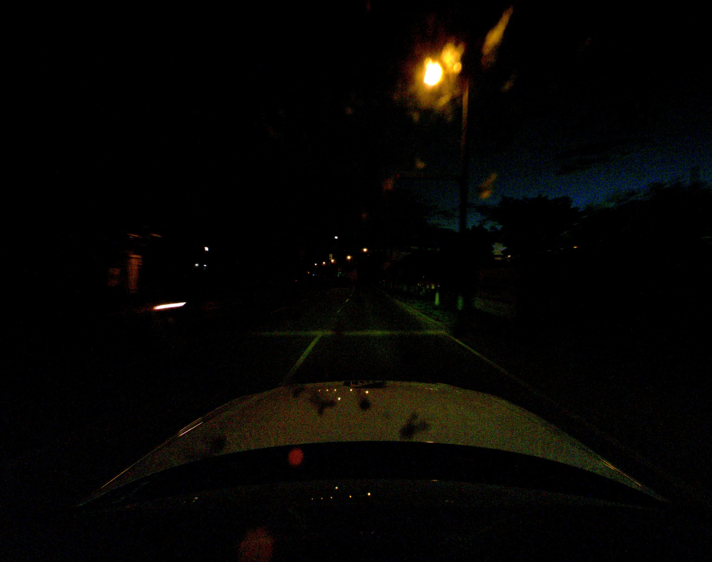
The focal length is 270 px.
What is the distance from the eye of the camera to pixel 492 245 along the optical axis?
1584 inches

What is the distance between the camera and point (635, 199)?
17.4 meters

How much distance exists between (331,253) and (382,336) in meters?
44.2

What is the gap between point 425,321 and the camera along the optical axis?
9.62 metres

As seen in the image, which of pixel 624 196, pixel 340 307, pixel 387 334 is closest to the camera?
pixel 387 334

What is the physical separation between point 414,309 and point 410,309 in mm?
340

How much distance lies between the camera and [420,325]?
8.70m

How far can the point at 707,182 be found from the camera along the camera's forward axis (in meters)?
14.5

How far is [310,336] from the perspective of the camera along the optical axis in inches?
279

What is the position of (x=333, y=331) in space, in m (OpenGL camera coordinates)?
(-0.82, -1.52, -7.81)

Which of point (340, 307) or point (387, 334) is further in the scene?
point (340, 307)

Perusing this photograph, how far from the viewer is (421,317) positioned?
1062 centimetres

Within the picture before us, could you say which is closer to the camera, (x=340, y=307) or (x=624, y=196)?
(x=340, y=307)

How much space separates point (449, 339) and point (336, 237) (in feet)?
119

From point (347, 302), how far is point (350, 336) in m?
10.1

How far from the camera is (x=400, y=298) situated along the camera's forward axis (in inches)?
749

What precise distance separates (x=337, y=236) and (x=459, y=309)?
1257 inches

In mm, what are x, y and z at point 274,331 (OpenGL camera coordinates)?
(-2532, -1509, -7812)

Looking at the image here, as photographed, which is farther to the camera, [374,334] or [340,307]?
[340,307]

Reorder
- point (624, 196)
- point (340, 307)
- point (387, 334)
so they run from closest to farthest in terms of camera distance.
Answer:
point (387, 334) → point (340, 307) → point (624, 196)

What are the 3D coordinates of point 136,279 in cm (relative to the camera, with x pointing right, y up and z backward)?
(-1150, -2, -1364)

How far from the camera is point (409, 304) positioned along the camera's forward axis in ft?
49.9

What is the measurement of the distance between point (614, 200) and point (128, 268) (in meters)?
30.3
